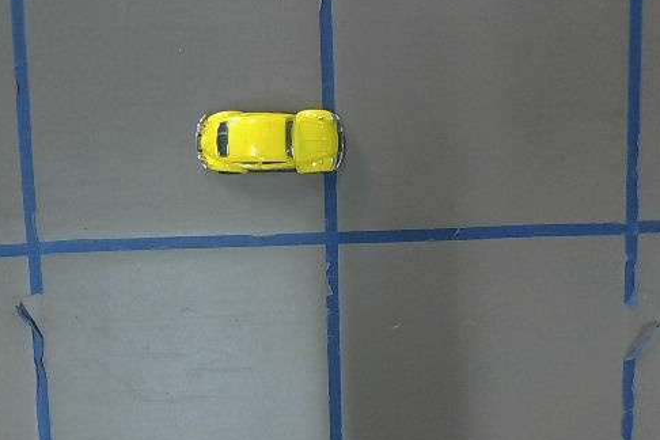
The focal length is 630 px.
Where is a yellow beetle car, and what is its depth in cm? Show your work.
Location: (235, 143)
Opposite edges: (196, 144), (344, 140)
Size in the image = √((344 − 196)² + (144 − 140)²) = 148 px
Real size ≈ 11.4 cm
Distance = focal length × real size / size in the image = 630 × 11.4 / 148 = 48.5 cm
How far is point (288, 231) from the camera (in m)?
0.510
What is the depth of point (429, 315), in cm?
51.5
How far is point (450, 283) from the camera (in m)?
0.512
